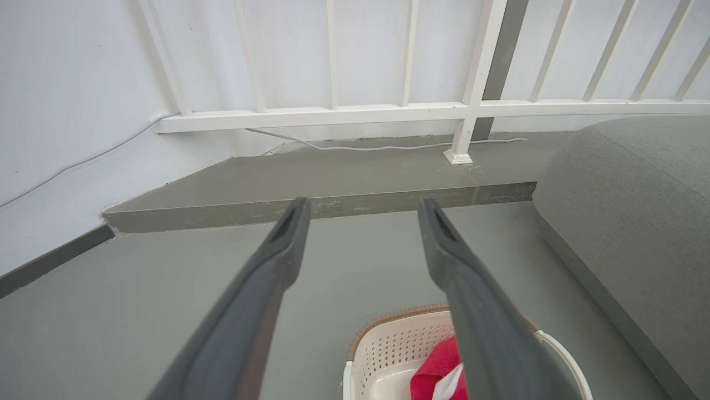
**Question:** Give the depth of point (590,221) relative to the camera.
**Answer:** Roughly 19.7 inches.

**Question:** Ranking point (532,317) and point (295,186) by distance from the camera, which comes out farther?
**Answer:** Point (295,186).

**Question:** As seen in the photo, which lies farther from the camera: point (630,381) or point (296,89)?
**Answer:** Point (296,89).

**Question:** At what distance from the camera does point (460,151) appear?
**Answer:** Roughly 33.8 inches.

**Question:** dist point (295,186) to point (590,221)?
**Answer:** Roughly 26.5 inches.

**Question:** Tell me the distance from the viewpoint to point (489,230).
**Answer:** Roughly 28.9 inches.

